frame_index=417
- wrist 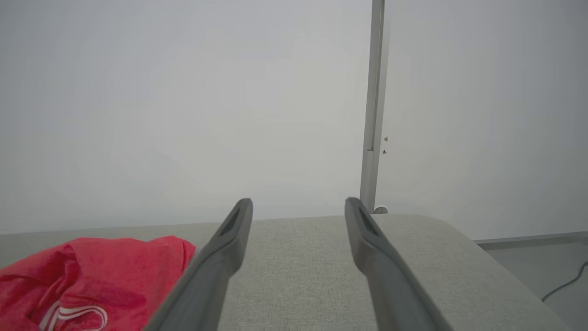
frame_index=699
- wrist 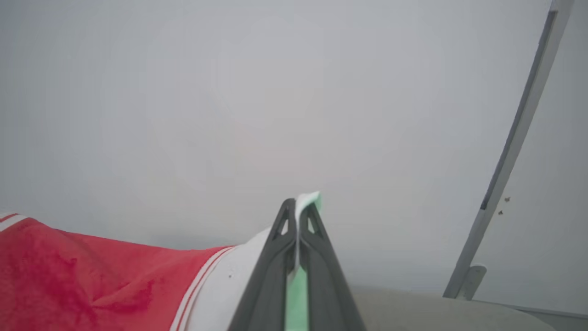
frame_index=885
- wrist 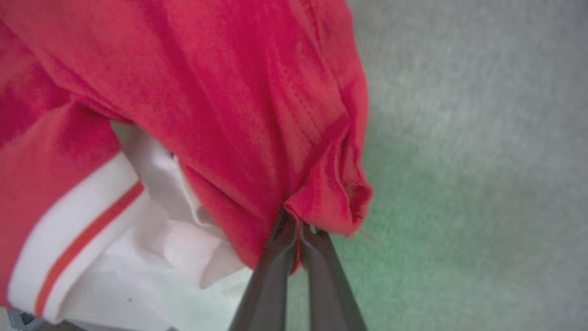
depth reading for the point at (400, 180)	95 millimetres
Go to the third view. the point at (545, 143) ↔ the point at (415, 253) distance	69 millimetres
